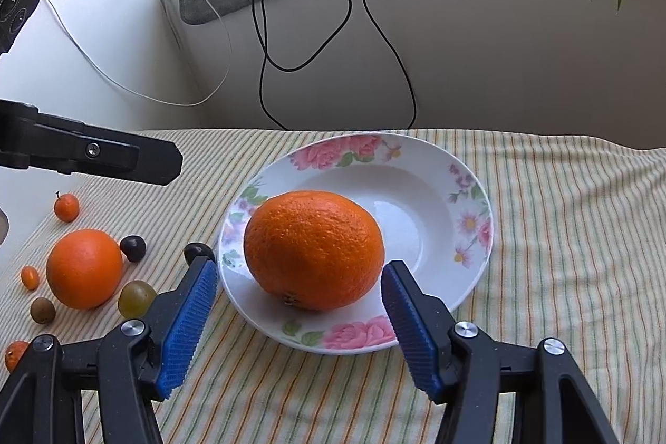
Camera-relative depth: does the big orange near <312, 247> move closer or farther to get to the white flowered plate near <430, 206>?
Farther.

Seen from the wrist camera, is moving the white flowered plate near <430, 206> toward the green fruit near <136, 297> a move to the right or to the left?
Left.

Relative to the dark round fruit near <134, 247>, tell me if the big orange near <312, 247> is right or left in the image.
Right.

